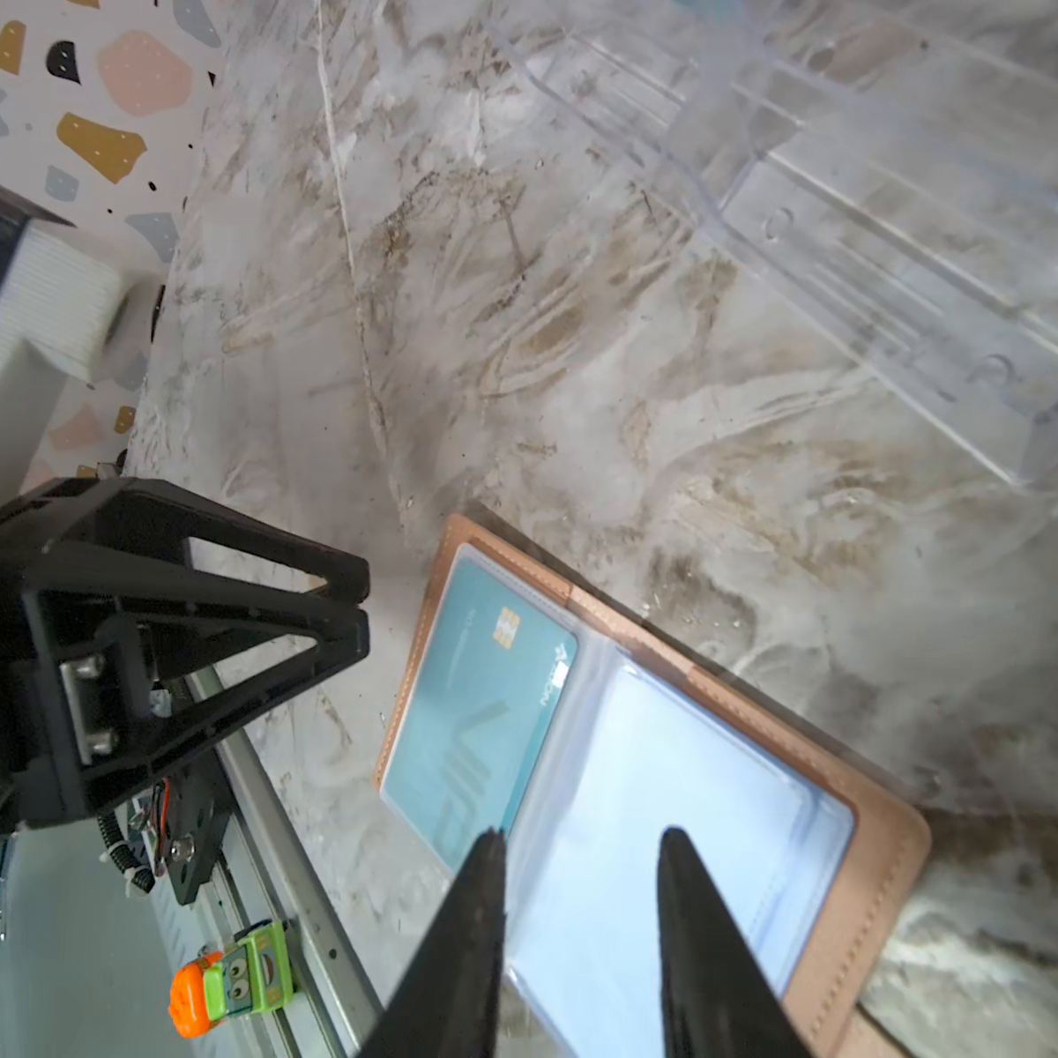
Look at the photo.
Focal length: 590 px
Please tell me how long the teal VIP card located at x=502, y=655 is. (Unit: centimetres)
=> 8.6
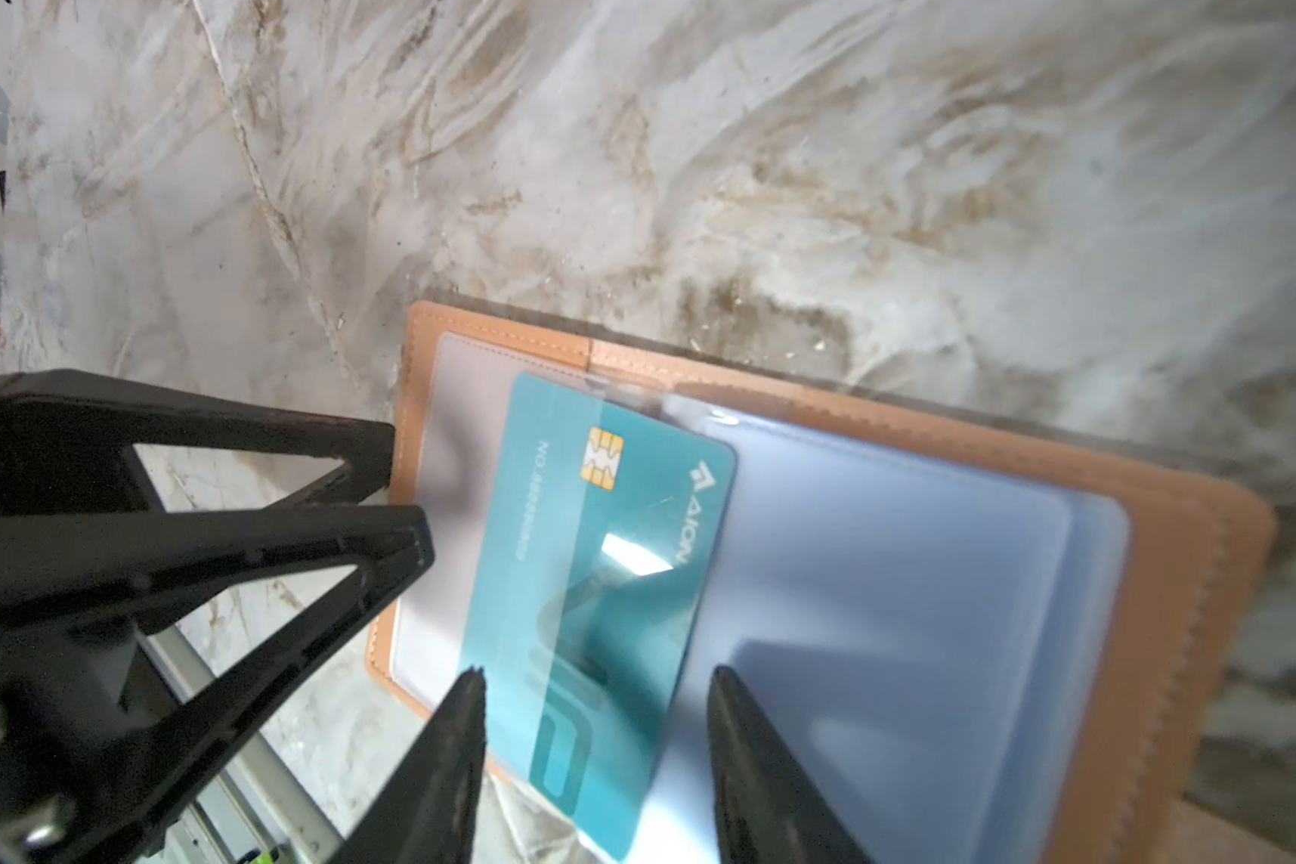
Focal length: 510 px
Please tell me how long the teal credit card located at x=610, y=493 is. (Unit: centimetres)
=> 8.4
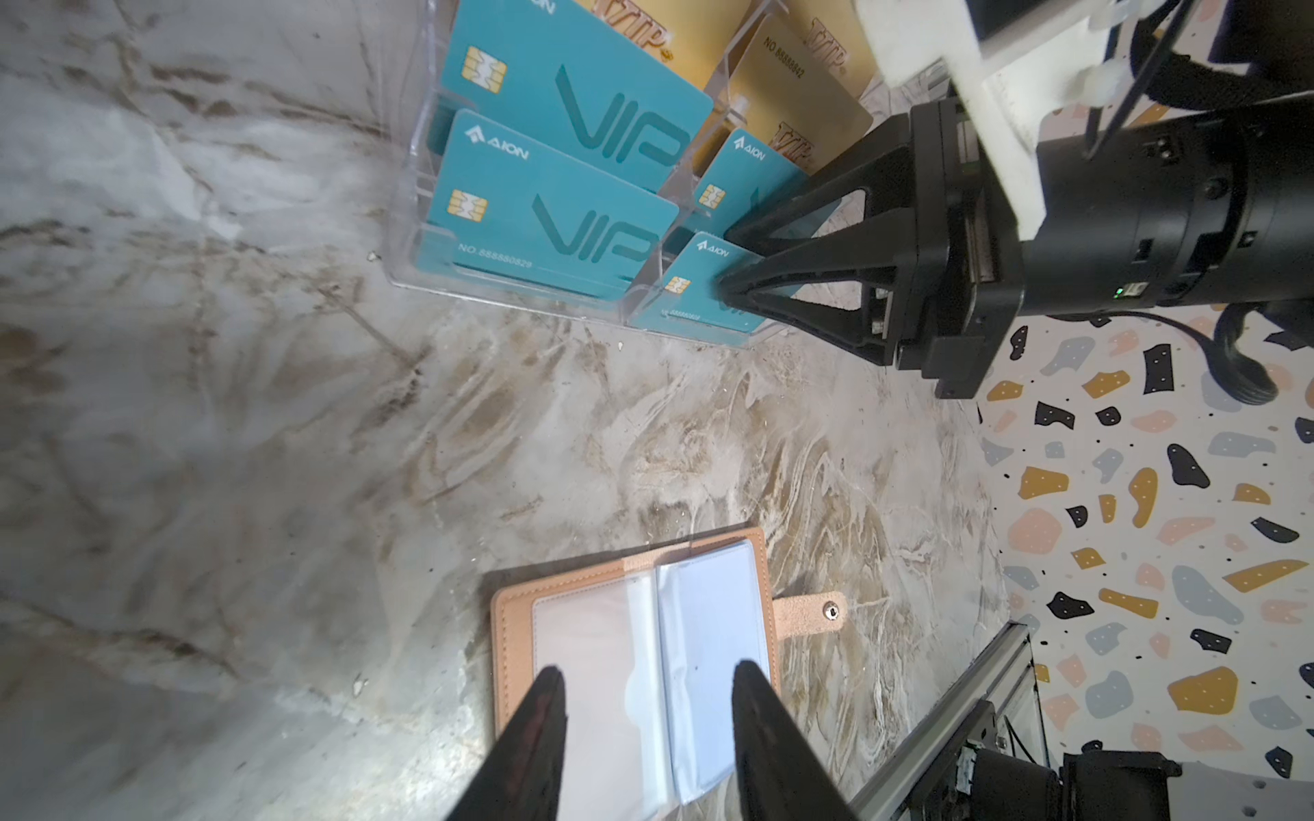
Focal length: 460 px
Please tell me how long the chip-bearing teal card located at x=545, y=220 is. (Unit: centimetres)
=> 8.3
